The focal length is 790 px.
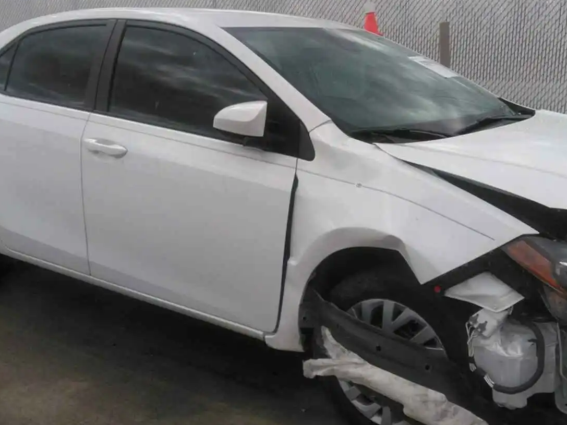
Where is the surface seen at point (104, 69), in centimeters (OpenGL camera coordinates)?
(-94, 75, -419)

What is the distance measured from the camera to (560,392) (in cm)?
285

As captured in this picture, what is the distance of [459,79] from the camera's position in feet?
14.7

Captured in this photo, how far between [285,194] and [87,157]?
4.07ft

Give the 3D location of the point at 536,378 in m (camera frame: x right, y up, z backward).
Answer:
(0.89, -0.58, -2.77)

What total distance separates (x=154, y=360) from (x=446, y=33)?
5127 mm

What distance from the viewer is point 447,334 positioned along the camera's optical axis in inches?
117

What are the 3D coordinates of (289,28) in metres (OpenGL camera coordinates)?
(0.03, 0.97, -4.19)

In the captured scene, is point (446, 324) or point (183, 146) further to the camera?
point (183, 146)

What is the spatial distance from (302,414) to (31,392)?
132 centimetres

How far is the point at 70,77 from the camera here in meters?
4.35

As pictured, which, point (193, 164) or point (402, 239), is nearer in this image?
point (402, 239)

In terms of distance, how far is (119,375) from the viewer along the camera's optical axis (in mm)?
4033

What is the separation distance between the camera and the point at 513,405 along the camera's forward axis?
284 cm

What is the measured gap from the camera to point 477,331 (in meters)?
2.85

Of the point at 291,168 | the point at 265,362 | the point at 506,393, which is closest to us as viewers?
the point at 506,393

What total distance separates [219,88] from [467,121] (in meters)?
1.18

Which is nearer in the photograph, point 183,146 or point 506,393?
point 506,393

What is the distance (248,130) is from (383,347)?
3.42 feet

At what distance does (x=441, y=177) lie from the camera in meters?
3.05

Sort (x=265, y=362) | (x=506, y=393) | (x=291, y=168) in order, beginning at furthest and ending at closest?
1. (x=265, y=362)
2. (x=291, y=168)
3. (x=506, y=393)

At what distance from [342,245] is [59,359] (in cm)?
188

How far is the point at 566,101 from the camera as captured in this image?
9.29 m
